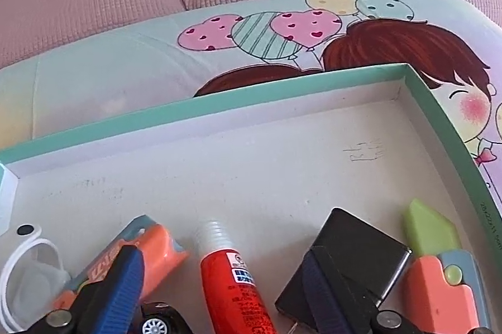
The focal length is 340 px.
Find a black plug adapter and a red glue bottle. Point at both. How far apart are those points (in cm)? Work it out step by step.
Black plug adapter: at (348, 265), depth ≈ 13.0 cm
Red glue bottle: at (242, 304), depth ≈ 12.9 cm
Offset across the image ≈ 4.6 cm
Depth offset = 13.0 - 12.9 = 0.1 cm
Distance = √(offset across the image² + depth offset²) = √(4.6² + 0.1²) = 4.6 cm
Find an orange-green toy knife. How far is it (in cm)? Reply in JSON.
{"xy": [438, 271], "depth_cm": 12.7}
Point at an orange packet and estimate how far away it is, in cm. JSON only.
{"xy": [153, 254], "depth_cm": 14.6}
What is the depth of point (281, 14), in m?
0.294
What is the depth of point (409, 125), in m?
0.197
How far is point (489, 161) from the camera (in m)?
0.166
